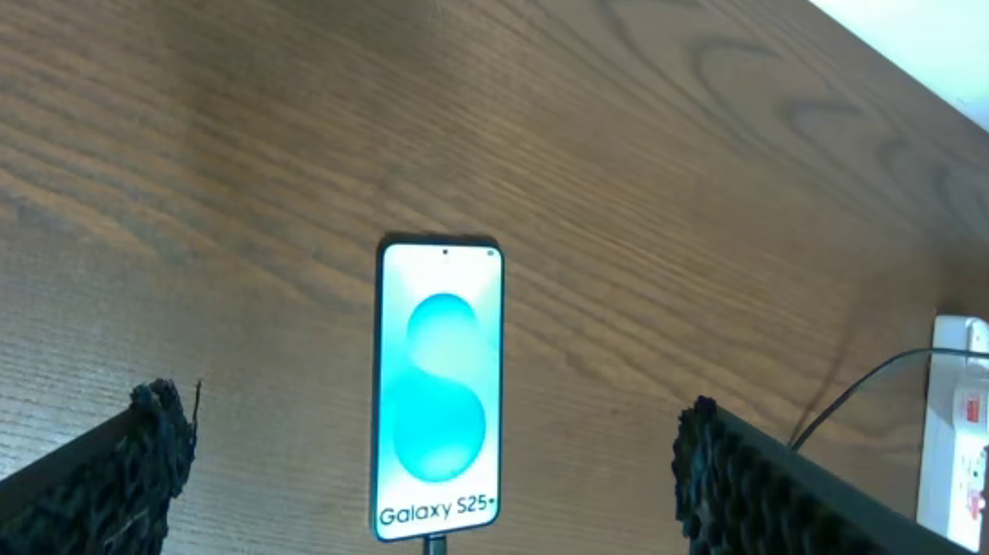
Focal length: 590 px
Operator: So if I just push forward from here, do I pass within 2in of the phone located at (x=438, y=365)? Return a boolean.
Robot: false
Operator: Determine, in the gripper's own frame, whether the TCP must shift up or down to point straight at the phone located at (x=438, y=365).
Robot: down
